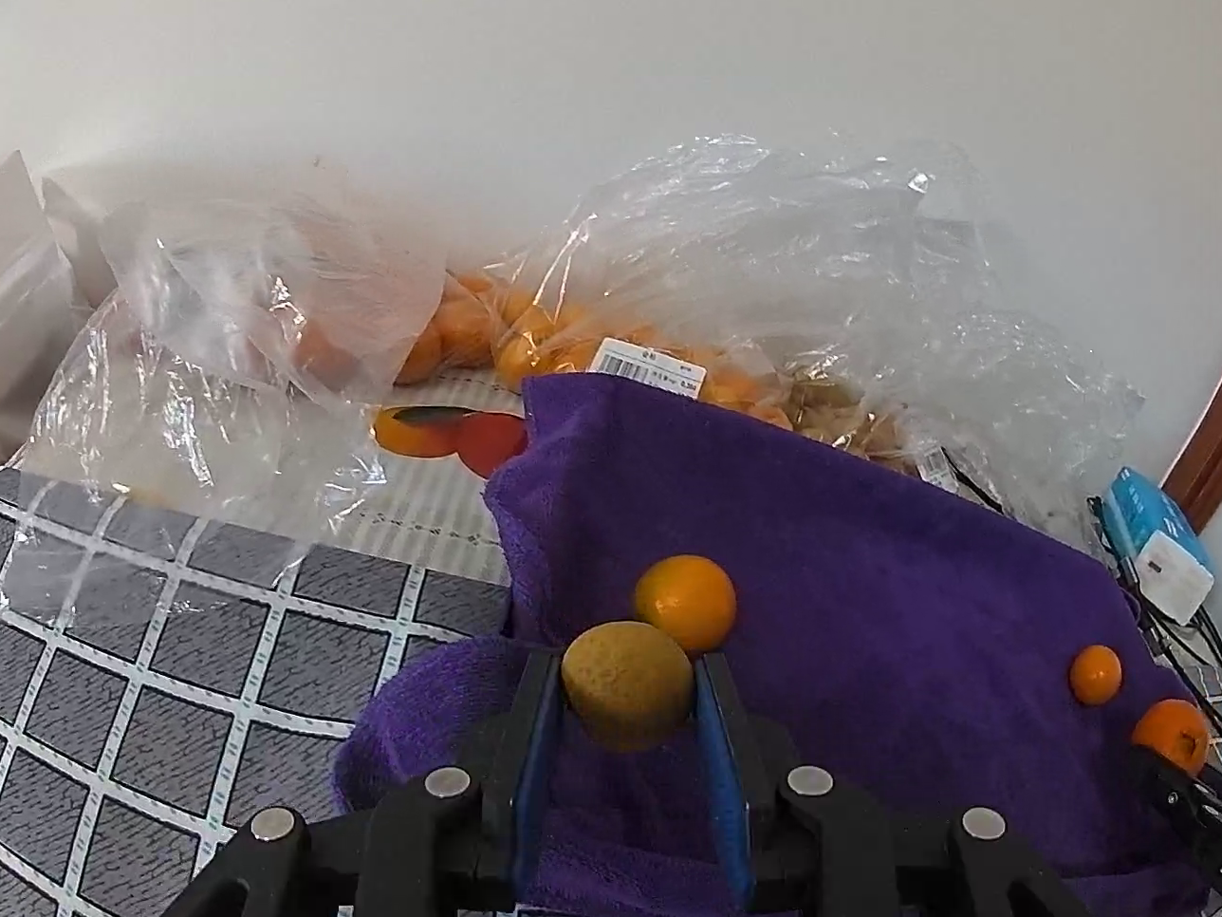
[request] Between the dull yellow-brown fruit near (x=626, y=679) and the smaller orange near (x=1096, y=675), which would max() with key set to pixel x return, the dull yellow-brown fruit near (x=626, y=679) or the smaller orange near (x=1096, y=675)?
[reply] the smaller orange
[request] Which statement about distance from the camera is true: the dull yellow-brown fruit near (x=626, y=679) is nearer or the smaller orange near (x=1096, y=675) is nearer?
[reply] the dull yellow-brown fruit is nearer
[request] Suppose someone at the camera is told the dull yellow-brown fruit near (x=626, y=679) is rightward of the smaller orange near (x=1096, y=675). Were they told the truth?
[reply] no
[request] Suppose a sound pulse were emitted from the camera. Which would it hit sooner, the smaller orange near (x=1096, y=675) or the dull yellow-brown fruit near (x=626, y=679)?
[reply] the dull yellow-brown fruit
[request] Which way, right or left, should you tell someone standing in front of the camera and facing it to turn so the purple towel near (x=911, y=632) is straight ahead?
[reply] left
